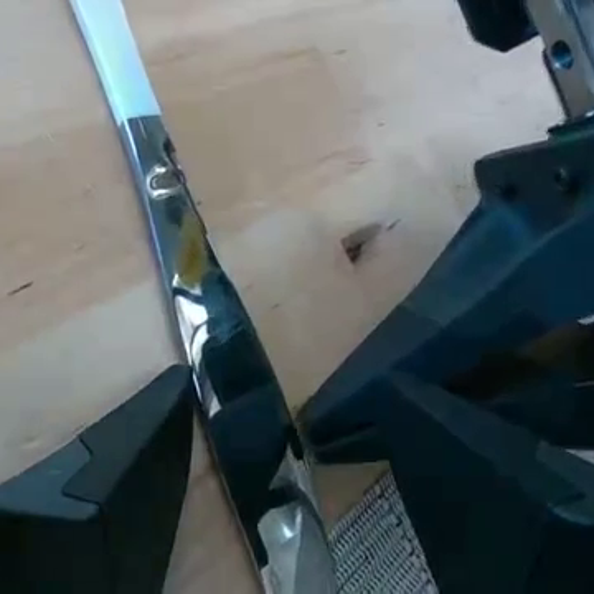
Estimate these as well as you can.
**State the gripper-frame displacement from the fingertips to the silver blade located at (254, 443). Measure in inches. Number only. Use signs: + is right and down and forward.**
-0.2, 0.2, -0.3

